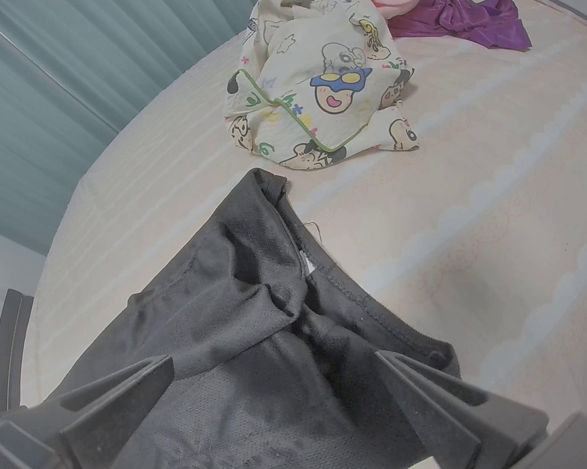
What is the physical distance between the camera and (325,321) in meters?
0.11

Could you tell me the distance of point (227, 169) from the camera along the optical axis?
0.770 feet

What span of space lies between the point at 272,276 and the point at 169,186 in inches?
9.21

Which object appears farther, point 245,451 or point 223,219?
point 223,219

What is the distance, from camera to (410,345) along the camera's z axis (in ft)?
0.32

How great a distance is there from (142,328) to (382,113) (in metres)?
0.28

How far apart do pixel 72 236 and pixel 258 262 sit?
71.0 centimetres

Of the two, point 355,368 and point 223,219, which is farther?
point 223,219

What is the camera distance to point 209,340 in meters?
0.12

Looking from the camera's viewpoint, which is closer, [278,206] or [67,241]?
[278,206]

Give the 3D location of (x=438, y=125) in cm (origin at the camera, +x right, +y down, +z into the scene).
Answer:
(12.1, -9.0, 15.6)

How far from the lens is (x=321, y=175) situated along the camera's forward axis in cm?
17.8

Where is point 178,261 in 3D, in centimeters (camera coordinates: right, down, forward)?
(-10.7, 2.4, 18.6)

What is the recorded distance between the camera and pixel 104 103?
38.39 inches

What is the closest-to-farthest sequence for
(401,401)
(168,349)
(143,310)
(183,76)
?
(401,401), (168,349), (143,310), (183,76)

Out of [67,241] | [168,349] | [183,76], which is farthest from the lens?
[183,76]

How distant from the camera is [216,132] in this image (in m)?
0.30

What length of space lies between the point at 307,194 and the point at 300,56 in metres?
0.12

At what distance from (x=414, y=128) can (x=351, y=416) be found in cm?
20.2

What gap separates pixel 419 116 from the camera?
0.17 meters

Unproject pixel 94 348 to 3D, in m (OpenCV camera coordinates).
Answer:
(-0.241, 0.139, 0.182)

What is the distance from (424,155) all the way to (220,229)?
165 millimetres

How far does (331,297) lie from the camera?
0.411 ft
